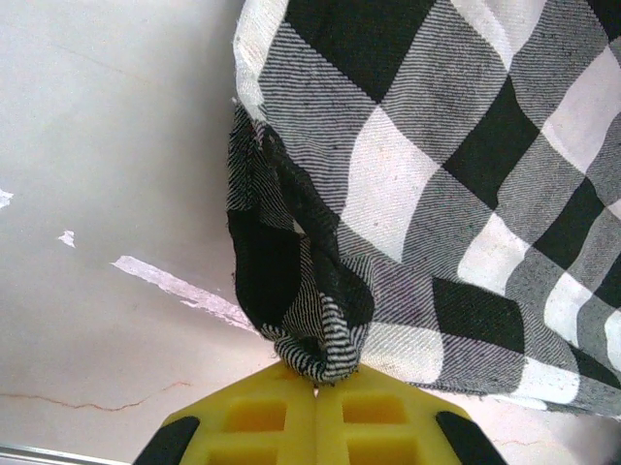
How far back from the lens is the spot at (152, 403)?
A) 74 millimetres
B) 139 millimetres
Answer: B) 139 millimetres
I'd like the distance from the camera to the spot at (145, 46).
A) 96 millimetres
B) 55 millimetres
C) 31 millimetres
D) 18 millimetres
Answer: A) 96 millimetres
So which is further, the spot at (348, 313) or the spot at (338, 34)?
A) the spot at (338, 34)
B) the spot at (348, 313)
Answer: A) the spot at (338, 34)
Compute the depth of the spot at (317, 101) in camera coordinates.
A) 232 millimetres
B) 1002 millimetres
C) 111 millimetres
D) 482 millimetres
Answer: C) 111 millimetres
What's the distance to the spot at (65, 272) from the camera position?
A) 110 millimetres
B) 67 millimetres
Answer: A) 110 millimetres
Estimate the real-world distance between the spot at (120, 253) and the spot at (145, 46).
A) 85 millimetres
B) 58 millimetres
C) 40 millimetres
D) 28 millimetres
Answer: B) 58 millimetres
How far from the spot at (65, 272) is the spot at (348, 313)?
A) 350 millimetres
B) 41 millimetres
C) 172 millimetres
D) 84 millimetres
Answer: D) 84 millimetres
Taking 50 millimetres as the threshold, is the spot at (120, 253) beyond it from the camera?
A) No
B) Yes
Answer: B) Yes
